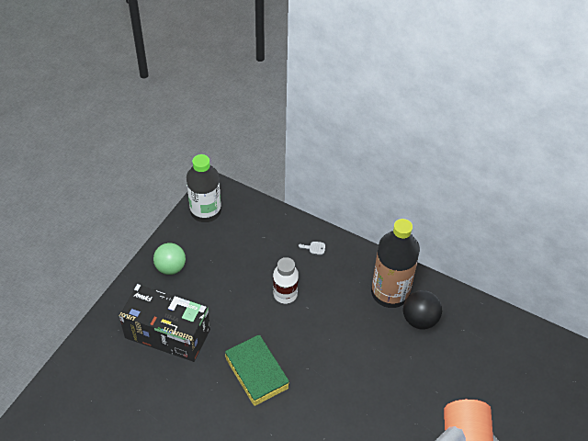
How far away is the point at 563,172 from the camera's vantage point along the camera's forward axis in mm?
1750

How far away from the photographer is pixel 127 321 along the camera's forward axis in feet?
4.75

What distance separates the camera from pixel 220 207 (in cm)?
165.6

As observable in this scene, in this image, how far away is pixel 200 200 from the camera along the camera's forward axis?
160.7 centimetres

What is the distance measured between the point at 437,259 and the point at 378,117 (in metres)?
0.44

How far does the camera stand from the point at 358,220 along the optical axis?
2.21 m

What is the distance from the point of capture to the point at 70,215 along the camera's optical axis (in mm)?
2462

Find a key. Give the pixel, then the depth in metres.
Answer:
(314,248), 1.622 metres

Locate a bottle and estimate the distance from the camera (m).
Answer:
(286,281), 1.500 m

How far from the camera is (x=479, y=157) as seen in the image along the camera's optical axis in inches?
72.41

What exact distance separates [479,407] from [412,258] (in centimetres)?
42.1

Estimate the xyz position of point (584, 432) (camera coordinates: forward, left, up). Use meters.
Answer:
(1.415, -0.469, -0.341)

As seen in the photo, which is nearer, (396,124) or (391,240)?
(391,240)

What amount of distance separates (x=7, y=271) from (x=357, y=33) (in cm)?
118.0

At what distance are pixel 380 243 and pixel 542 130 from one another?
0.46 m

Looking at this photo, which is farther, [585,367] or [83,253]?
[83,253]

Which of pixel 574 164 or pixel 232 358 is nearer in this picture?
pixel 232 358

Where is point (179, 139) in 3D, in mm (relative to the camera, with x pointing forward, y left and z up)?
(2648, 345, 245)

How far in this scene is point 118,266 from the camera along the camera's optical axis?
7.739ft
